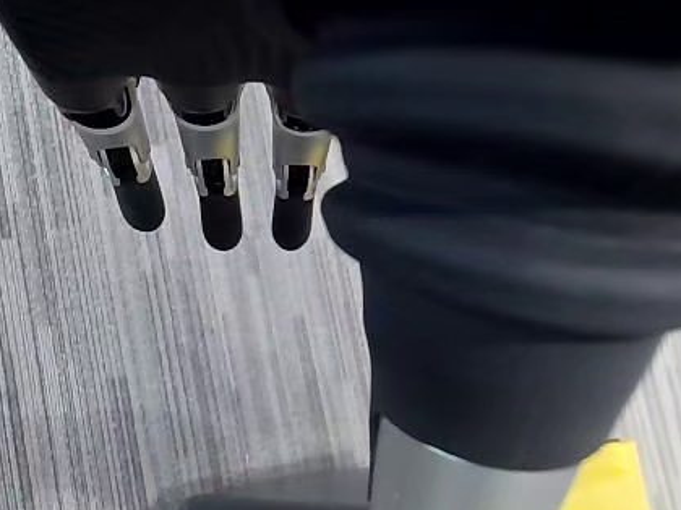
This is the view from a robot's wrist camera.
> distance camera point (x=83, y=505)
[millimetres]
519 millimetres
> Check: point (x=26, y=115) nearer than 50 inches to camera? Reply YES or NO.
YES
